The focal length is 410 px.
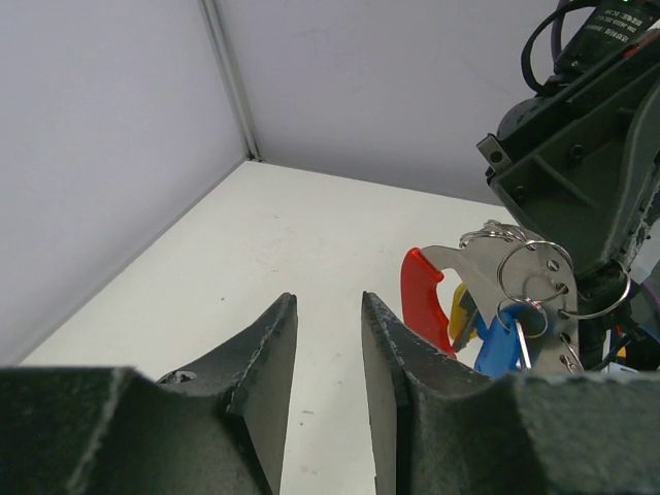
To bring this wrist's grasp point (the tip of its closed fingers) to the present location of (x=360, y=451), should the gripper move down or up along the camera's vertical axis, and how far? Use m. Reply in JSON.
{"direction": "down", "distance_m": 0.217}

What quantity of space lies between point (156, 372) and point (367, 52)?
63.9cm

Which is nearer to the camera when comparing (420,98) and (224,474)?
(224,474)

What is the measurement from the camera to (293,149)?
38.80 inches

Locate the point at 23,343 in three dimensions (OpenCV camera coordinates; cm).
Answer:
(-50.9, 15.3, 66.2)

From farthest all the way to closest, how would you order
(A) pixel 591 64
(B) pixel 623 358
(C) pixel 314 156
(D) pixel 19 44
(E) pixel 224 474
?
1. (C) pixel 314 156
2. (D) pixel 19 44
3. (B) pixel 623 358
4. (A) pixel 591 64
5. (E) pixel 224 474

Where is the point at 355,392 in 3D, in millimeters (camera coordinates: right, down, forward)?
(32, 184, 527)

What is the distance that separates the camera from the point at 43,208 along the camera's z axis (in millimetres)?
648

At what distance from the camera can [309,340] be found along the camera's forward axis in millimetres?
596

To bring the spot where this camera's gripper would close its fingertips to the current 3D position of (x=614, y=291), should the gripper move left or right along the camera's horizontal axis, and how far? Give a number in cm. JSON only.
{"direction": "right", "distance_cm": 9.6}

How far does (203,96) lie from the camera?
0.88 metres

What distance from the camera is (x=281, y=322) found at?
110mm

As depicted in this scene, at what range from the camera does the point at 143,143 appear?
78.1 centimetres

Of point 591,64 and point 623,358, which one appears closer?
point 591,64

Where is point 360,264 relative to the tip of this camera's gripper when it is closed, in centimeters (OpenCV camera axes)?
(5.1, 0.4, 54.3)

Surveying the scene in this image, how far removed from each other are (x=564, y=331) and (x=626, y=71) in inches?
4.90

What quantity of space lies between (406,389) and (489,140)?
17.3cm

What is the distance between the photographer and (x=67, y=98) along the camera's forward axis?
2.103ft

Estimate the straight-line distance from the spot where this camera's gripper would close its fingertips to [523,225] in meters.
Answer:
0.09

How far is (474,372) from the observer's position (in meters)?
0.08

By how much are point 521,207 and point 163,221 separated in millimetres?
811

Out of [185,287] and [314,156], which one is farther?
[314,156]

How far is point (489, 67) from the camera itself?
638 mm

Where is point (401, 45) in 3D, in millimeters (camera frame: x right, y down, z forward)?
(121, -350, 683)

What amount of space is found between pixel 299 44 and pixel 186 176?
36.8 centimetres

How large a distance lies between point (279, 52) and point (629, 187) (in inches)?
31.46

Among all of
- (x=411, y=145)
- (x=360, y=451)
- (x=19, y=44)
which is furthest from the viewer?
(x=411, y=145)
